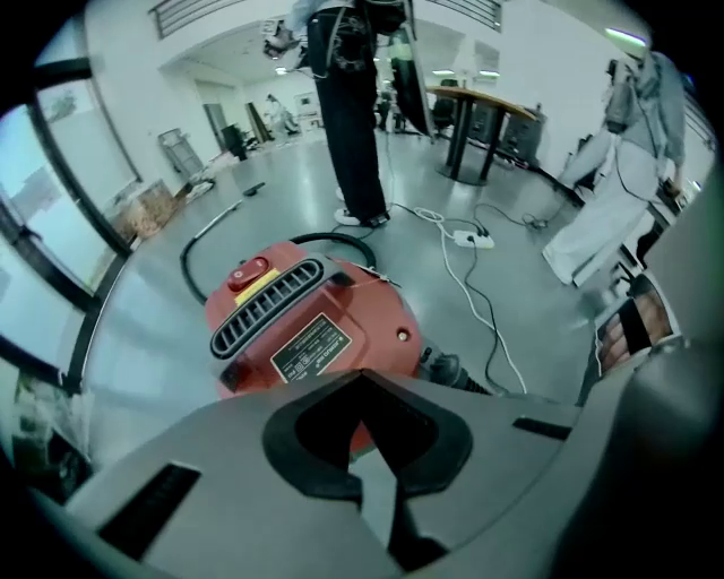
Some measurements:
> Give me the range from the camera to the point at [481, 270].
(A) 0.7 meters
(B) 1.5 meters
A
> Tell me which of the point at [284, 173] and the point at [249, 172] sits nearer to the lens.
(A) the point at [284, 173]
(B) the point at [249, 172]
A
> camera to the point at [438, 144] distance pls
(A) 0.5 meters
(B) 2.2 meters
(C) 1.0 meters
B
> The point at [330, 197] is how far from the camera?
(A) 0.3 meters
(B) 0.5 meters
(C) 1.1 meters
C
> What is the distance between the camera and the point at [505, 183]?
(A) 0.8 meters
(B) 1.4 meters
B
